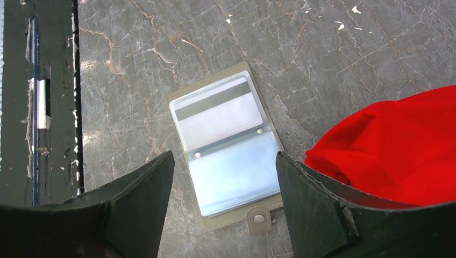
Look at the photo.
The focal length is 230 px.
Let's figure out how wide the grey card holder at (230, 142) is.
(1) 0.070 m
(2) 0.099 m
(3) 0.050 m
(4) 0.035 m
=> 2
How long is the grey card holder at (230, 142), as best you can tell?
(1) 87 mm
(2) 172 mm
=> 2
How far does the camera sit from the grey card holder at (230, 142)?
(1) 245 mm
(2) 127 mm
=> 1
